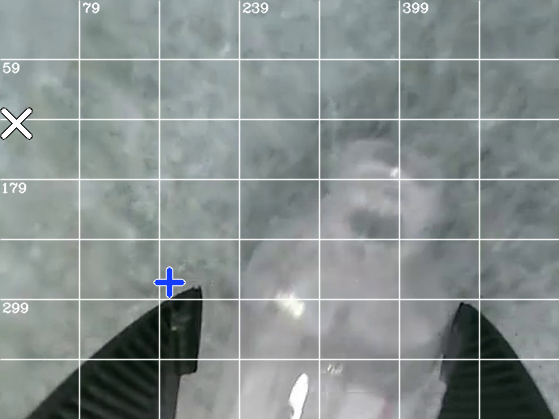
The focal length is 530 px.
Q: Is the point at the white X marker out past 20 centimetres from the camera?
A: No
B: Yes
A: A
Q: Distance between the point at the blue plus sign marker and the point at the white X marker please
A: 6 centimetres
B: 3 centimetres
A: A
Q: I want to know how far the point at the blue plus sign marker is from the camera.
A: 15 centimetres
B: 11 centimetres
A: A
